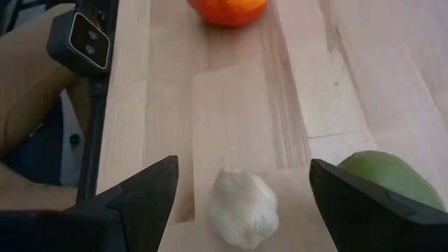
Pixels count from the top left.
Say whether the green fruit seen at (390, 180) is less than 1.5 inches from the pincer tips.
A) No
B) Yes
A) No
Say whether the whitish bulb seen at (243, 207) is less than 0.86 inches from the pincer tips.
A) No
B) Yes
A) No
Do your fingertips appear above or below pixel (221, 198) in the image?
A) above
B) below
A) above
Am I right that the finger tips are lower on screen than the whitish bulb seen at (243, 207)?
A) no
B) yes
A) no
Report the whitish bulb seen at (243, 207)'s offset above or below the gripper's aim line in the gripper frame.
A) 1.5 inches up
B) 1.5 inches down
B) 1.5 inches down
